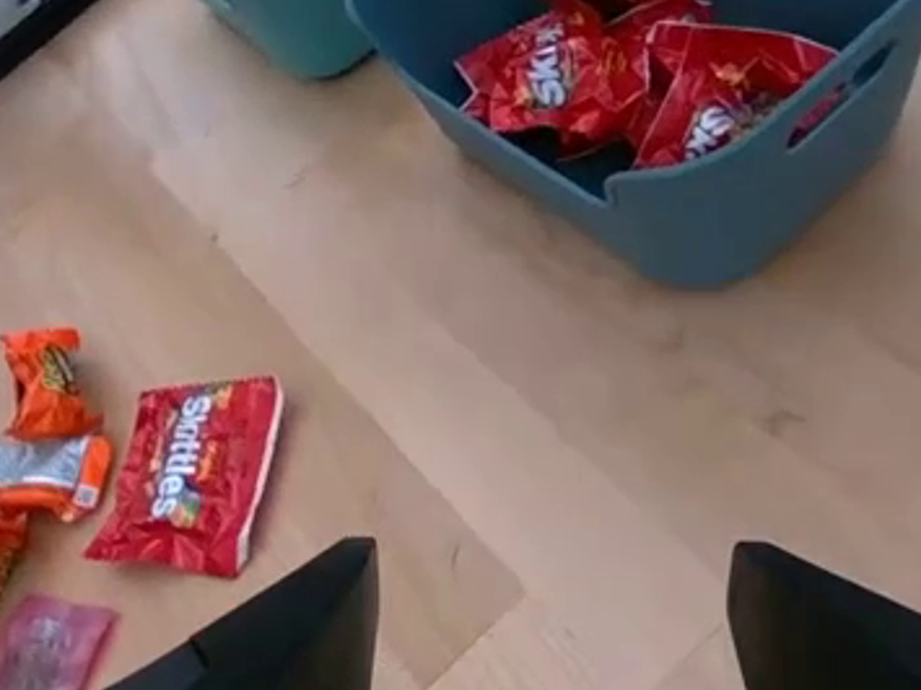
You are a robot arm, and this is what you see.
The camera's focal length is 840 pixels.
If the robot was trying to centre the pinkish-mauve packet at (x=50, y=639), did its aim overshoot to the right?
yes
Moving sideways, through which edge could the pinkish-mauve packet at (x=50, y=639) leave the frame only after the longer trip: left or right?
right
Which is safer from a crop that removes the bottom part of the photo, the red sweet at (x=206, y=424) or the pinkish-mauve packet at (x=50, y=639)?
the red sweet
